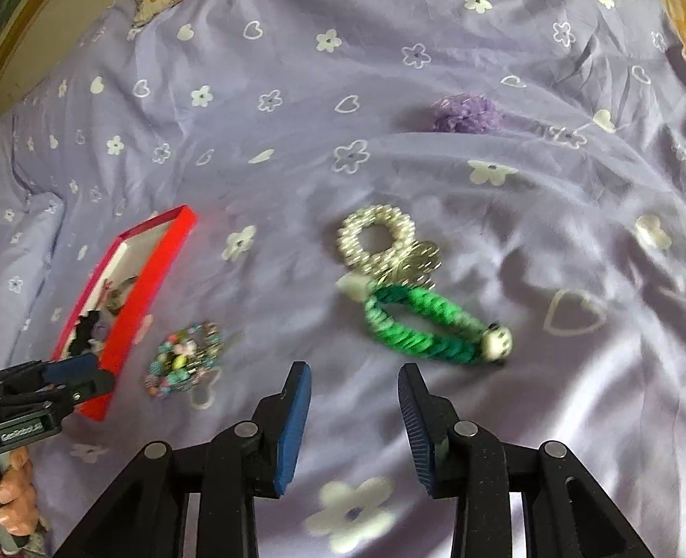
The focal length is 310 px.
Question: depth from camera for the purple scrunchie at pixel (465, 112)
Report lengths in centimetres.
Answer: 26.4 cm

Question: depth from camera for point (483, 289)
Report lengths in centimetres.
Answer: 17.7 cm

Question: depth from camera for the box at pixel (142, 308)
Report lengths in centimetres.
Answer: 28.7 cm

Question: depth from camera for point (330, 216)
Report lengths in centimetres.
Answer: 26.6 cm

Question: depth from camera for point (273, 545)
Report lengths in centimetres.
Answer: 10.3 cm

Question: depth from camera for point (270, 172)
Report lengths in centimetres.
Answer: 34.8 cm

